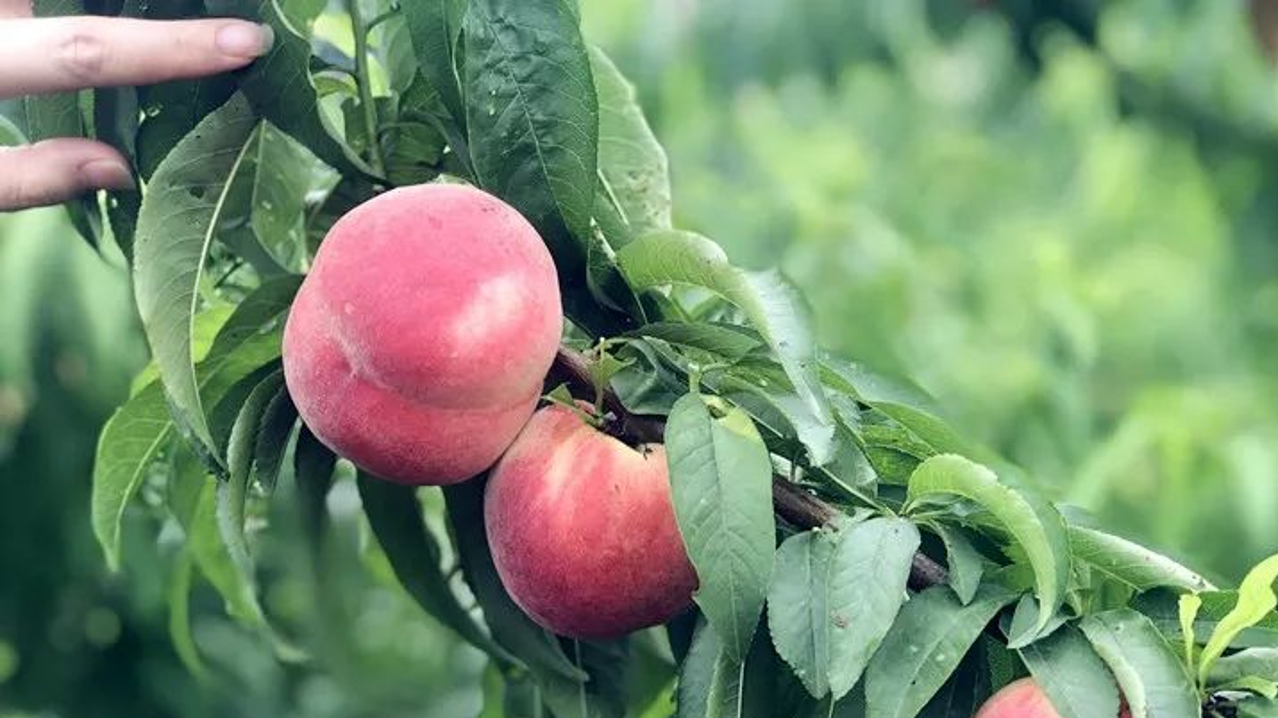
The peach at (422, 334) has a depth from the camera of 69 centimeters.
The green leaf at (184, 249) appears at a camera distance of 71 centimeters.
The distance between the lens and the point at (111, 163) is 73 centimeters.
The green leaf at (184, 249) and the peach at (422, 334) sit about 7 centimeters from each other.
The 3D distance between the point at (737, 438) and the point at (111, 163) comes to 19 centimeters.
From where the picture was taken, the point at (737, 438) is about 67 centimeters away.
